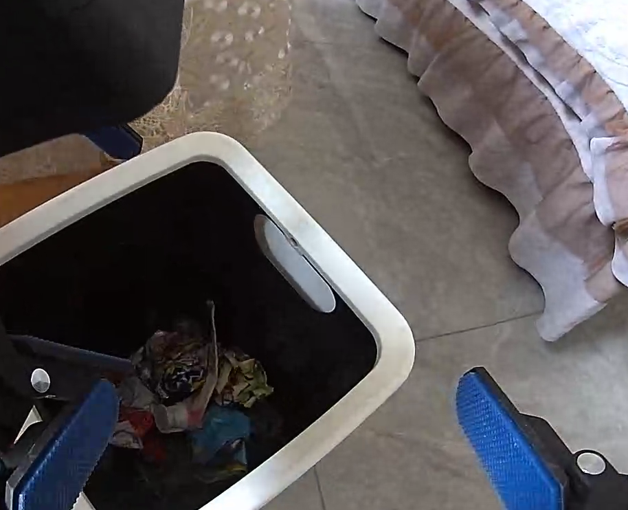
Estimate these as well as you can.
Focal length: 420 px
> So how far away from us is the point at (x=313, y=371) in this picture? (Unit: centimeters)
32.1 centimeters
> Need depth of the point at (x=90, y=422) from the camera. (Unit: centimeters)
8.8 centimeters
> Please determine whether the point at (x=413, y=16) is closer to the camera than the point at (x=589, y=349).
no
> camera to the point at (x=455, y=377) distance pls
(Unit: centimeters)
53.4 centimeters
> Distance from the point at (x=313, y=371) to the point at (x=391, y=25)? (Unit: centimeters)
90.8 centimeters
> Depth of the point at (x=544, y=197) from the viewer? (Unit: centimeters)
56.9 centimeters
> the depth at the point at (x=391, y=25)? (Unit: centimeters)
92.0 centimeters
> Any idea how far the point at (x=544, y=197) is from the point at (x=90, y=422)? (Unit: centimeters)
64.1 centimeters
